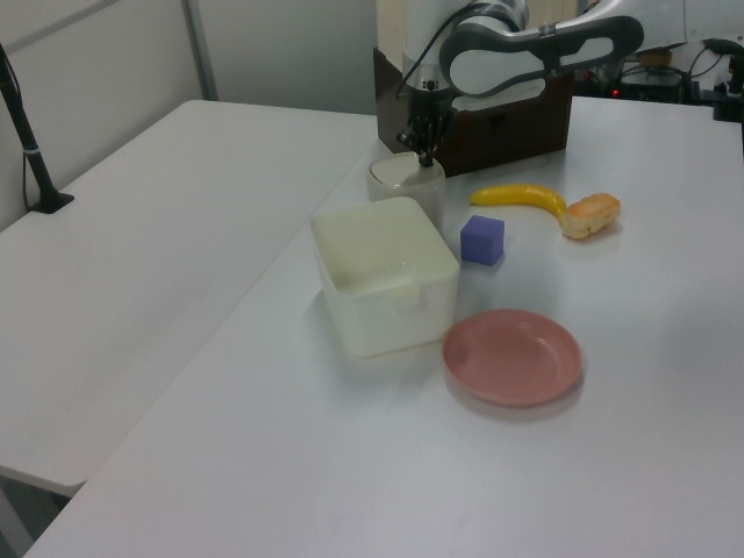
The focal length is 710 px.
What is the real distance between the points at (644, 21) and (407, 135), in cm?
41.2
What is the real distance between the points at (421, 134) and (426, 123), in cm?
2.0
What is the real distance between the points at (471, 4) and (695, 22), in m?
0.296
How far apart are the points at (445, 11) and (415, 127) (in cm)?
21.2
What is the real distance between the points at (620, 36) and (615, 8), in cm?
3.5
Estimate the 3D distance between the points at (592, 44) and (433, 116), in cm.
30.7
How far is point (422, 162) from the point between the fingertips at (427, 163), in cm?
1.7
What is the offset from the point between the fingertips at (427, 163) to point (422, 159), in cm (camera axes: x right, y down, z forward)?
-1.0, -0.3, -2.2
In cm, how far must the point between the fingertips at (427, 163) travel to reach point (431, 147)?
4.0
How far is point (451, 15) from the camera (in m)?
1.009
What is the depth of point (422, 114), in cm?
114.4
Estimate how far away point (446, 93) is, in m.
1.121
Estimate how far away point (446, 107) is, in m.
1.143
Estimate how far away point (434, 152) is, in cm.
124.4
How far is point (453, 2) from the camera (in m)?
0.996
